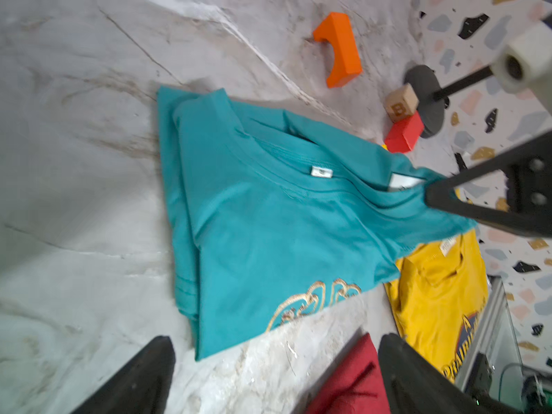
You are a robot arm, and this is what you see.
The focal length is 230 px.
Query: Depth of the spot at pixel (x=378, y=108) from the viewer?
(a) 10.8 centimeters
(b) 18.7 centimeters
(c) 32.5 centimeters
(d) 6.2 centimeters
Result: (c)
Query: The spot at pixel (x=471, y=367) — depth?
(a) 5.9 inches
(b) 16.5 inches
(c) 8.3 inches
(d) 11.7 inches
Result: (b)
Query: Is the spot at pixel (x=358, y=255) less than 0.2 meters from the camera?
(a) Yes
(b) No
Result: (b)
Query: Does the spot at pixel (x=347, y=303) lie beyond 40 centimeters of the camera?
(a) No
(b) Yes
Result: (a)
